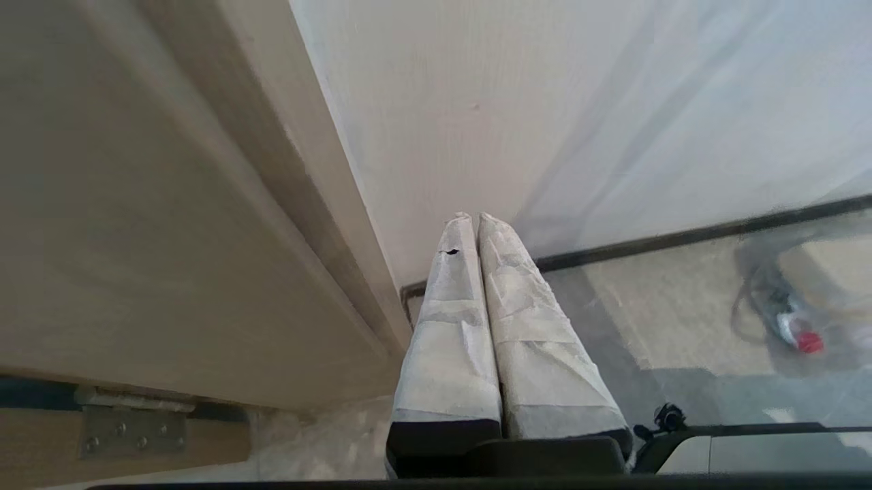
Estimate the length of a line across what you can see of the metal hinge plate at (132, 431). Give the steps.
Real size ~ 3.9 cm
Endpoints: (132, 410), (132, 456)
Size in the image = 456 - 410 = 46 px
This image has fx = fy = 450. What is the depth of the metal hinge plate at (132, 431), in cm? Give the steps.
Depth = focal length * real size / size in the image = 450 * 3.9 / 46 = 38.2 cm
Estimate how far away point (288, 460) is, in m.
0.660
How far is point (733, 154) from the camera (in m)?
0.533
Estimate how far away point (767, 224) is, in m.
0.795
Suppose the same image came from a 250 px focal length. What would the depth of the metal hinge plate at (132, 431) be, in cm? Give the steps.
Depth = focal length * real size / size in the image = 250 * 3.9 / 46 = 21.2 cm
